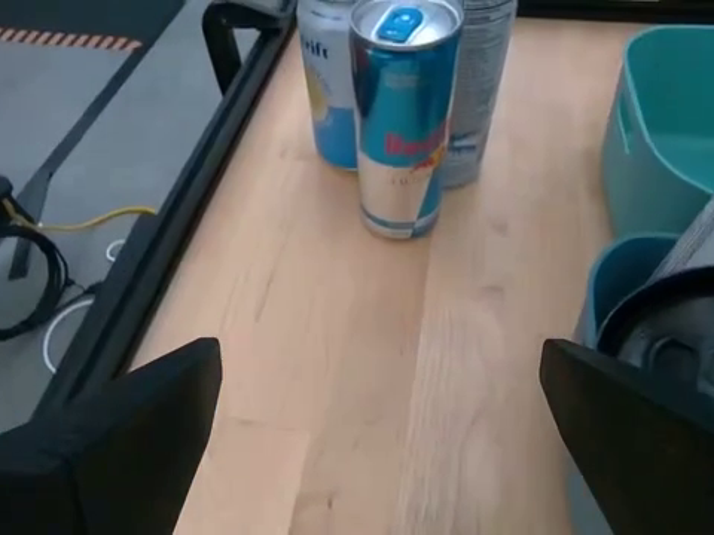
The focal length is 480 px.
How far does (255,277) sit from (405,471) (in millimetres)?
146

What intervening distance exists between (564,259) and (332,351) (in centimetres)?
15.4

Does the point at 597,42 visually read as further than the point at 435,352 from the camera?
Yes

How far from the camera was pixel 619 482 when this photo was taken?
0.09m

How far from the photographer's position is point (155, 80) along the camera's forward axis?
1.88 meters

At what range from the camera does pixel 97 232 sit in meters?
1.44

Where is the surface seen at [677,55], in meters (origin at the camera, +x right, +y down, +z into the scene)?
(0.206, -0.136, 0.311)

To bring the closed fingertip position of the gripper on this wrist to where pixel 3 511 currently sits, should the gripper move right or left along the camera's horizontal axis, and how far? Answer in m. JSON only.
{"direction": "left", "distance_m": 0.044}

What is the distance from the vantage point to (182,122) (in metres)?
1.72

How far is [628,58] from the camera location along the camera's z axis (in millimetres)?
299

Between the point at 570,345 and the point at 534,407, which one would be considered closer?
the point at 570,345

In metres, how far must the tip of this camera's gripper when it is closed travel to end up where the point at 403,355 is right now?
0.16

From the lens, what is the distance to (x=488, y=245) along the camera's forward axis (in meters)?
0.31

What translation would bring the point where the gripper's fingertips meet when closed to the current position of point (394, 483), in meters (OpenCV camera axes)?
(0.010, 0.084, 0.120)

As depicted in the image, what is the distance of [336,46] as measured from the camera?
0.26 metres

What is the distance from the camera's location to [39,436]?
61mm

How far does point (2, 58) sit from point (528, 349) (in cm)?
262.5

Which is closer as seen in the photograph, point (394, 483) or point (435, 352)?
point (394, 483)

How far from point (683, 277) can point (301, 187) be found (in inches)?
9.86

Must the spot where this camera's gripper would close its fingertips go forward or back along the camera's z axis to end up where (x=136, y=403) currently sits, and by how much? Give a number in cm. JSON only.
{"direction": "back", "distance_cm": 3.9}

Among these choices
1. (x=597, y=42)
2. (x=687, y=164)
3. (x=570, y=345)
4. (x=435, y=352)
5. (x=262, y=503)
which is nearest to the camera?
(x=570, y=345)

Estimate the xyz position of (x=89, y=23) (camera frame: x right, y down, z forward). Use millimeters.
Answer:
(-1235, -1130, 2195)

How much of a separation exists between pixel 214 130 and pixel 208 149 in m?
0.02

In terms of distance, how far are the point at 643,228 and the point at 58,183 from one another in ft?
5.76

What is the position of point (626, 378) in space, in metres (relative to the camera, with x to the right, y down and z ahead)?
(0.047, 0.020, 0.085)

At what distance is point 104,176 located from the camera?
1585 millimetres

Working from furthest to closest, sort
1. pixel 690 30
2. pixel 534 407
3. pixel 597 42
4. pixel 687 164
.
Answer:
pixel 597 42 → pixel 687 164 → pixel 690 30 → pixel 534 407
